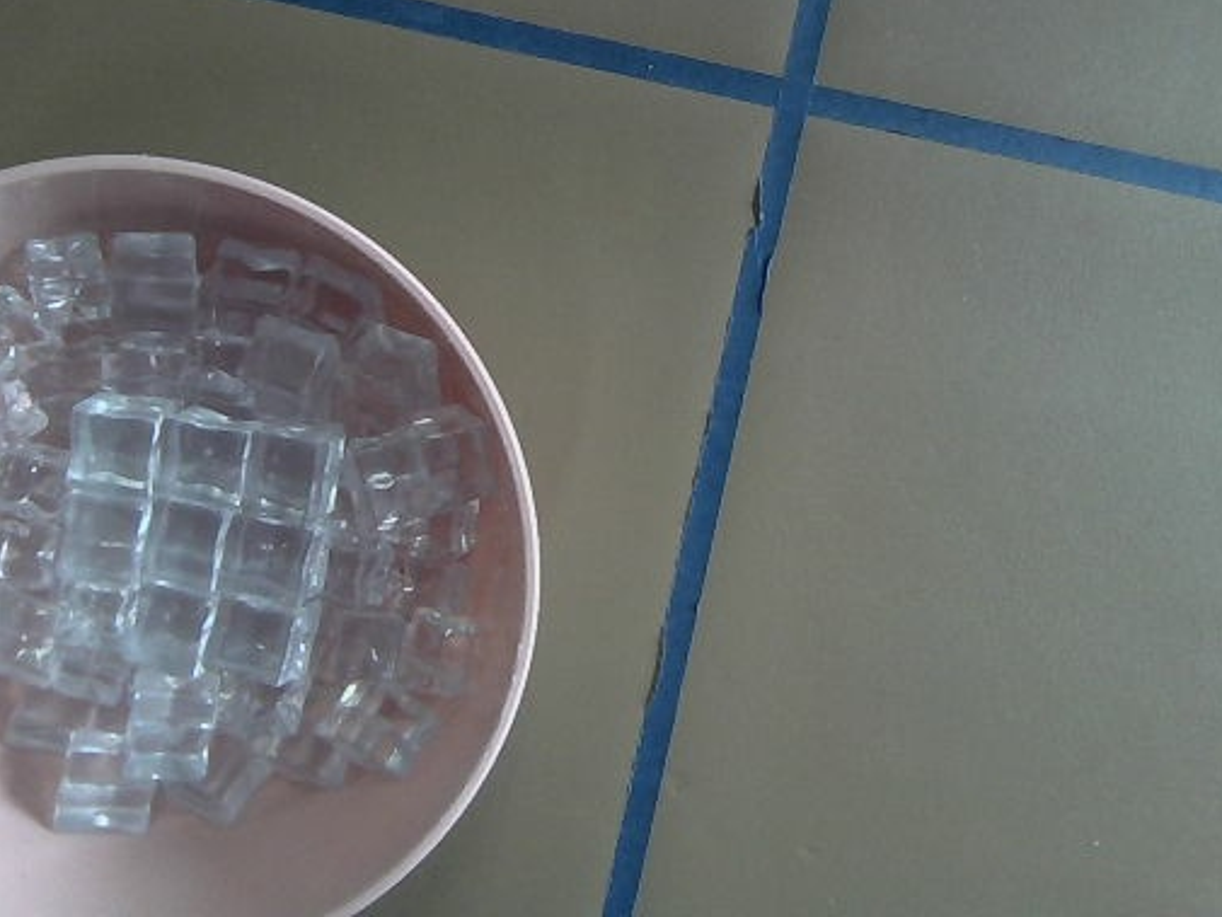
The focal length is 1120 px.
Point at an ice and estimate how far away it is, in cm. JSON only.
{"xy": [112, 427], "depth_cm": 30.7}
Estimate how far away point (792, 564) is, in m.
0.37
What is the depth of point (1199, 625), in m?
0.37
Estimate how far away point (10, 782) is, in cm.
31.7
